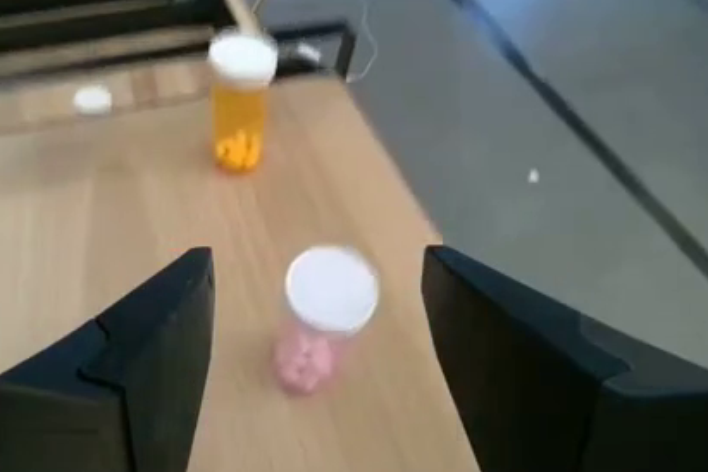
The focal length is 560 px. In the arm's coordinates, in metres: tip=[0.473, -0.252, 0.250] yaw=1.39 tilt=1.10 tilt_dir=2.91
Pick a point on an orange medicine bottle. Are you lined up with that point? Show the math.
Orange medicine bottle: at (242, 50)
Going straight down, the gripper lands at: (273, 435)
Error right in the image ≈ -0.021 m
Error up in the image ≈ 0.118 m
Image right, in the arm's axes = (cos(yaw), sin(yaw)) = (cos(1.39), sin(1.39)) = (0.180, 0.984)
Image up, in the arm's axes = (-sin(yaw), cos(yaw)) = (-0.984, 0.180)
Move = error right * image right + error up * image up = -0.021 * (0.180, 0.984) + 0.118 * (-0.984, 0.180) = (-0.120, 0.001) m
New position = tip + move = (0.473, -0.252) + (-0.120, 0.001) = (0.353, -0.251) m
Distance to move = sqrt((-0.120)^2 + 0.001^2) = 0.120 m
Lined up (within 0.02 m)? 0.120 >= 0.02, so no
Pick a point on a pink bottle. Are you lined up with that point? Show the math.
Pink bottle: at (329, 274)
Going straight down, the gripper lands at: (273, 435)
Error right in the image ≈ 0.009 m
Error up in the image ≈ 0.025 m
Image right, in the arm's axes = (cos(yaw), sin(yaw)) = (cos(1.39), sin(1.39)) = (0.180, 0.984)
Image up, in the arm's axes = (-sin(yaw), cos(yaw)) = (-0.984, 0.180)
Move = error right * image right + error up * image up = 0.009 * (0.180, 0.984) + 0.025 * (-0.984, 0.180) = (-0.023, 0.013) m
New position = tip + move = (0.473, -0.252) + (-0.023, 0.013) = (0.450, -0.239) m
Distance to move = sqrt((-0.023)^2 + 0.013^2) = 0.026 m
Lined up (within 0.02 m)? 0.026 >= 0.02, so no
